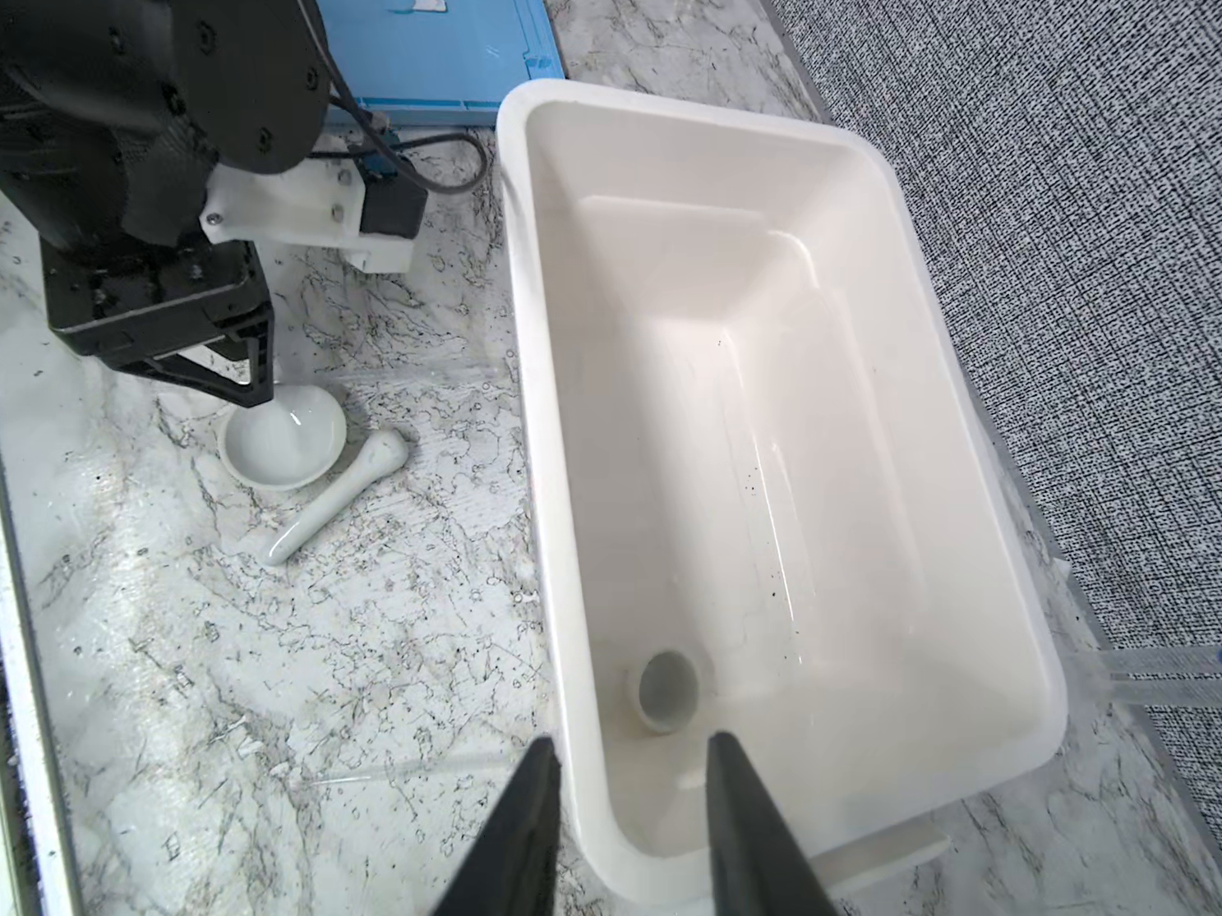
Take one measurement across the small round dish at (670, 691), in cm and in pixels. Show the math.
True size ≈ 4.4 cm
Edges: (650, 657), (684, 726)
Size in the image = √((684 - 650)² + (726 - 657)²) = 77 px
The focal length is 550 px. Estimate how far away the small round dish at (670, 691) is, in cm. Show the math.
Distance from the camera = focal length × true size / size in the image = 550 × 4.4 / 77 = 31.4 cm
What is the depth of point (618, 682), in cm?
36.0
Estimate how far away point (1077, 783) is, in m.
0.452
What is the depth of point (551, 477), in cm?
20.9
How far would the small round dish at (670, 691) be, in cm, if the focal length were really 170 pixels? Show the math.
Distance from the camera = focal length × true size / size in the image = 170 × 4.4 / 77 = 9.7 cm
